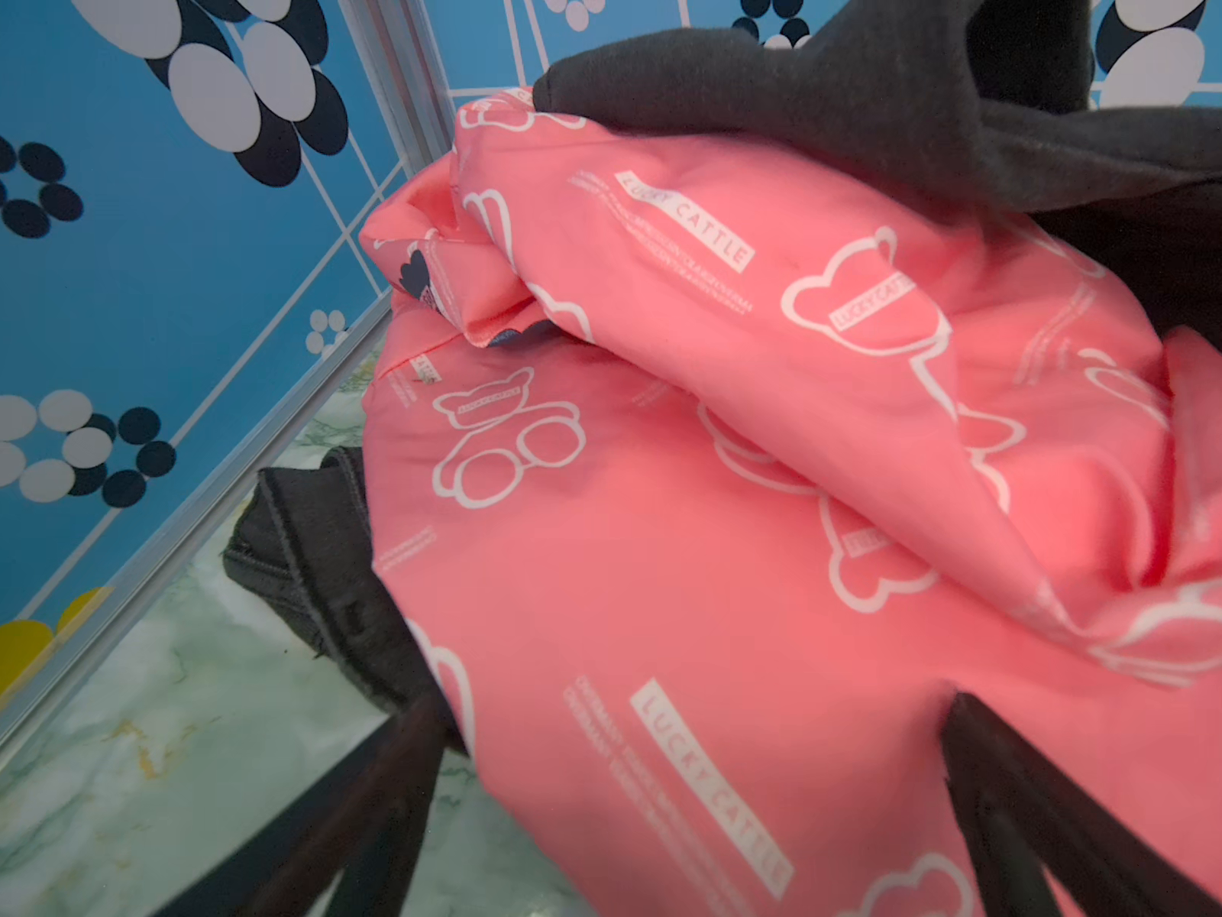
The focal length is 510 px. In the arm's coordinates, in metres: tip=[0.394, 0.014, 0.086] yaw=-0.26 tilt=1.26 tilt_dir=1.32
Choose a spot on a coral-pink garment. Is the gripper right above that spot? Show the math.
Coral-pink garment: at (944, 491)
Going straight down, the gripper lands at: (677, 727)
Error right in the picture ~ 0.047 m
Error up in the picture ~ 0.025 m
Picture right, in the arm's axes = (cos(yaw), sin(yaw)) = (cos(-0.26), sin(-0.26)) = (0.966, -0.257)
Picture up, in the arm's axes = (-sin(yaw), cos(yaw)) = (0.257, 0.966)
Move = error right * picture right + error up * picture up = 0.047 * (0.966, -0.257) + 0.025 * (0.257, 0.966) = (0.052, 0.012) m
Goal = tip + move = (0.394, 0.014) + (0.052, 0.012) = (0.446, 0.026) m
Distance to move = sqrt(0.052**2 + 0.012**2) = 0.053 m
Lined up (within 0.02 m)? 0.053 >= 0.02, so no
